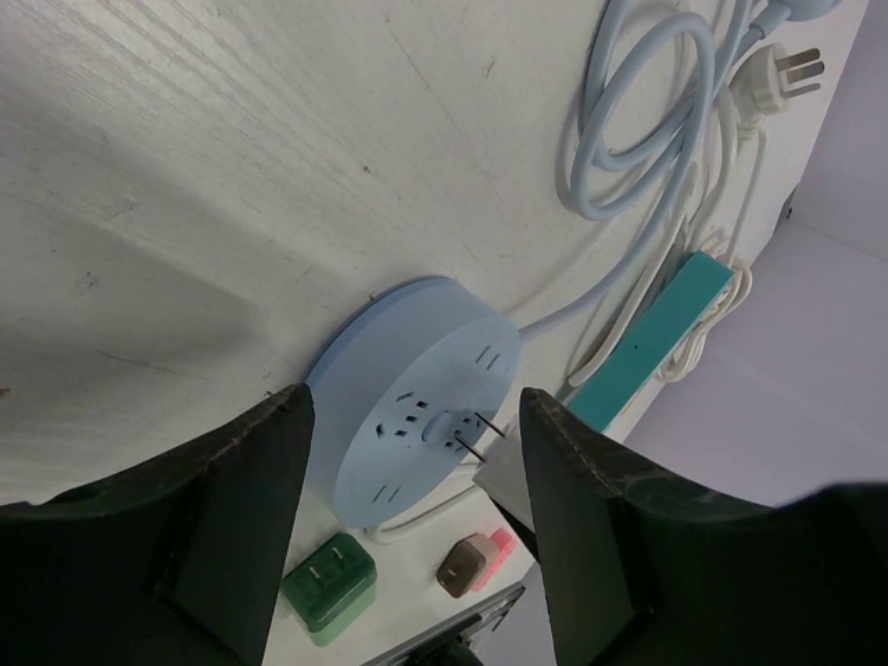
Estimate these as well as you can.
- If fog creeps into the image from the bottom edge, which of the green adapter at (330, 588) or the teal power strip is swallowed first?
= the green adapter
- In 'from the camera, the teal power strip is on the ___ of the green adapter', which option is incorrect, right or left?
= left
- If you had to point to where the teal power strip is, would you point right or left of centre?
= right
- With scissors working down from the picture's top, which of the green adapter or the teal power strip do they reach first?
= the teal power strip
